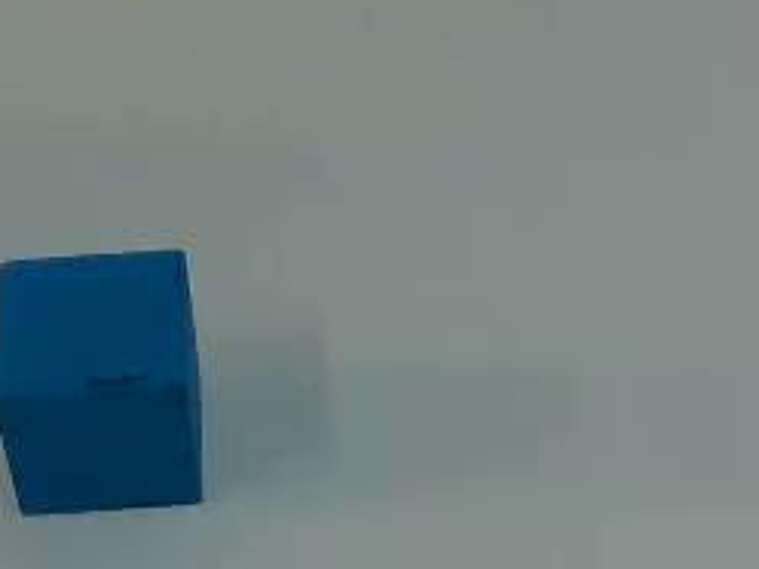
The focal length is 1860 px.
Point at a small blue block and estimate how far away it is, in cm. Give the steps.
Pixel: (99, 341)
Opposite edges: (87, 258), (105, 508)
Size in the image = sqrt((105 - 87)**2 + (508 - 258)**2) = 251 px
Actual size ~ 6.7 cm
Depth = focal length * actual size / size in the image = 1860 * 6.7 / 251 = 49.6 cm
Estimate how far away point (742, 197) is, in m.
0.566
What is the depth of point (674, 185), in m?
0.572
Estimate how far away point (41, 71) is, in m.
0.627
